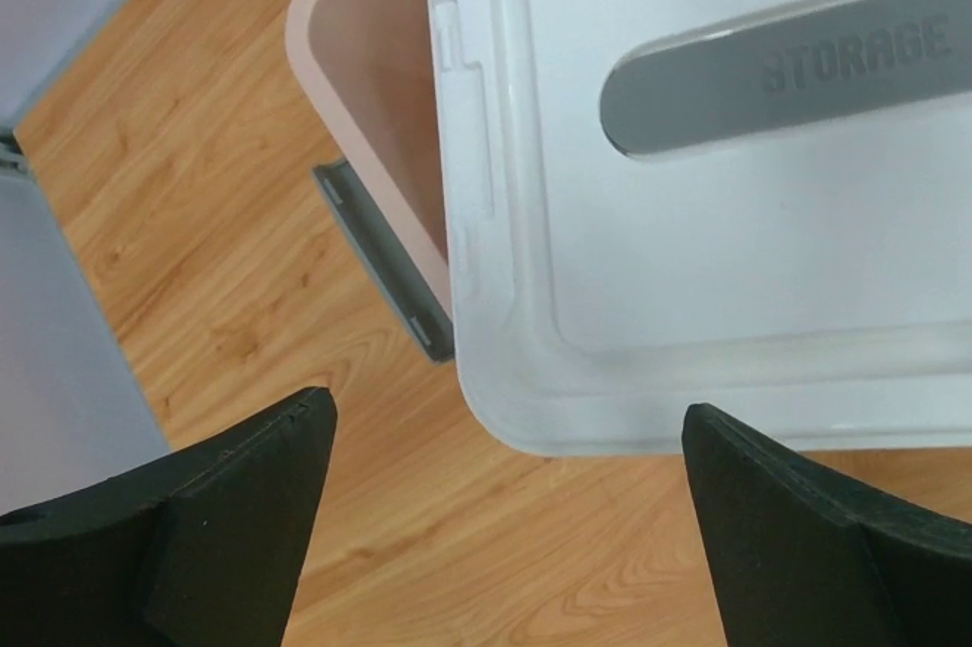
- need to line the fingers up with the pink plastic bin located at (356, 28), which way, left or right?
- Left.
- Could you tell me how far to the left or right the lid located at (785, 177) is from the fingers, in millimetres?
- 82 millimeters to the right.
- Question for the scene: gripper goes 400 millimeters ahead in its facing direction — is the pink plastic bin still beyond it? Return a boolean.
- False
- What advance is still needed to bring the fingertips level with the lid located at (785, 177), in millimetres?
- 76 millimeters.
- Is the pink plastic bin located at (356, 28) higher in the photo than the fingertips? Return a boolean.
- True.
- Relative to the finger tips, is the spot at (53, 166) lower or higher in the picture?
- Higher.
